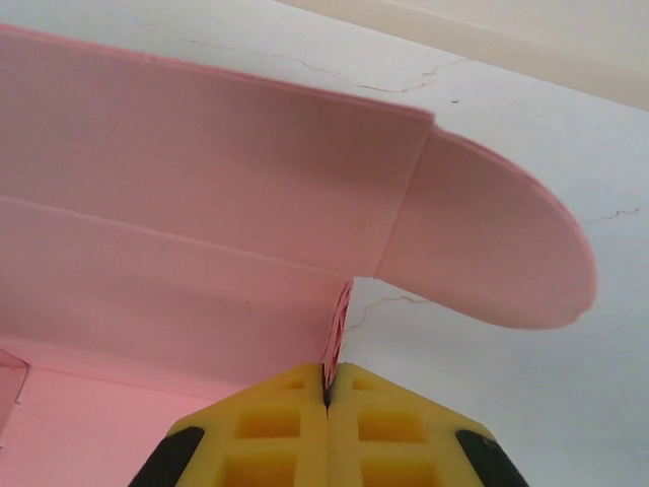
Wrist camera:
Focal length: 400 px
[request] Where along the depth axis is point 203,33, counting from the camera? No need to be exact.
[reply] That's 309 millimeters.
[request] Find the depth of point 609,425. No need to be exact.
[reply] It's roughly 234 millimeters from the lens.
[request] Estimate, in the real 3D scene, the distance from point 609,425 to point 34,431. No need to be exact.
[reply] Estimated: 313 millimeters.
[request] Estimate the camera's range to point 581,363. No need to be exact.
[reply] Around 247 millimeters.
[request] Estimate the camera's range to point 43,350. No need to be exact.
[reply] The depth is 182 millimeters.
